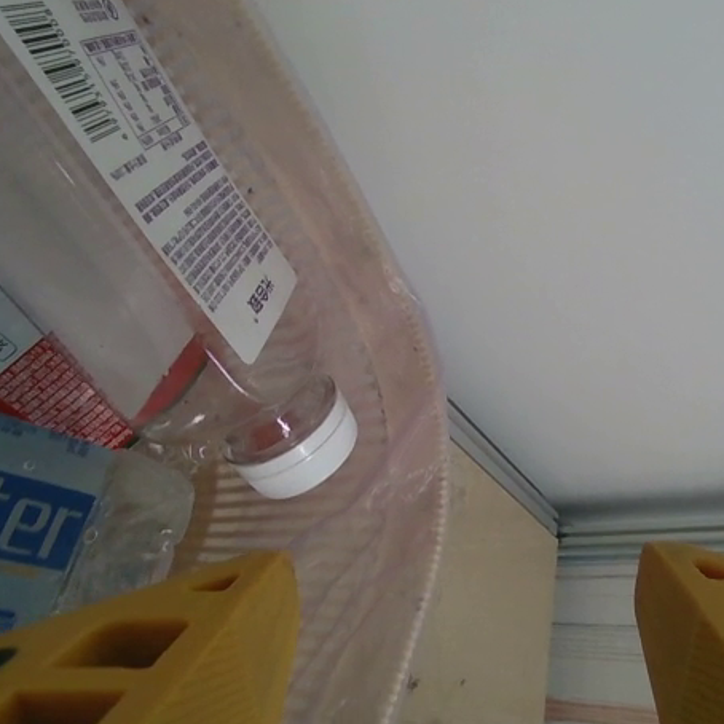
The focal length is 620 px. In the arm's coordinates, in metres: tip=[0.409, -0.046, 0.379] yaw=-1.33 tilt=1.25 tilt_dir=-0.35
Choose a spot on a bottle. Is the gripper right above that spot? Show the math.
Bottle: at (67, 523)
Where the gripper would land: (99, 590)
Gap right in the image ≈ -0.011 m
Gap up in the image ≈ 0.012 m
Image right, in the arm's axes = (cos(yaw), sin(yaw)) = (cos(-1.33), sin(-1.33)) = (0.238, -0.971)
Image up, in the arm's axes = (-sin(yaw), cos(yaw)) = (0.971, 0.238)
Move = gap right × image right + gap up × image up = -0.011 × (0.238, -0.971) + 0.012 × (0.971, 0.238) = (0.009, 0.014) m
Target = tip + move = (0.409, -0.046) + (0.009, 0.014) = (0.418, -0.032) m
Length of the move = √(0.009² + 0.014²) = 0.017 m
Lined up (within 0.02 m)? 0.017 < 0.02, so yes
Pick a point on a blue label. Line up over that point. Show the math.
Blue label: at (10, 517)
Where the gripper would land: (99, 590)
Gap right in the image ≈ -0.021 m
Gap up in the image ≈ 0.012 m
Image right, in the arm's axes = (cos(yaw), sin(yaw)) = (cos(-1.33), sin(-1.33)) = (0.238, -0.971)
Image up, in the arm's axes = (-sin(yaw), cos(yaw)) = (0.971, 0.238)
Move = gap right × image right + gap up × image up = -0.021 × (0.238, -0.971) + 0.012 × (0.971, 0.238) = (0.007, 0.023) m
Target = tip + move = (0.409, -0.046) + (0.007, 0.023) = (0.416, -0.023) m
Length of the move = √(0.007² + 0.023²) = 0.024 m
Lined up to begin with (within 0.02 m)? 0.024 ≥ 0.02, so no
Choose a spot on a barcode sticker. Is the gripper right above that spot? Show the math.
Barcode sticker: at (70, 31)
Where the gripper would land: (99, 590)
Gap right in the image ≈ -0.050 m
Gap up in the image ≈ 0.114 m
Image right, in the arm's axes = (cos(yaw), sin(yaw)) = (cos(-1.33), sin(-1.33)) = (0.238, -0.971)
Image up, in the arm's axes = (-sin(yaw), cos(yaw)) = (0.971, 0.238)
Move = gap right × image right + gap up × image up = -0.050 × (0.238, -0.971) + 0.114 × (0.971, 0.238) = (0.099, 0.076) m
Target = tip + move = (0.409, -0.046) + (0.099, 0.076) = (0.508, 0.030) m
Length of the move = √(0.099² + 0.076²) = 0.125 m
Lined up (within 0.02 m)? 0.125 ≥ 0.02, so no
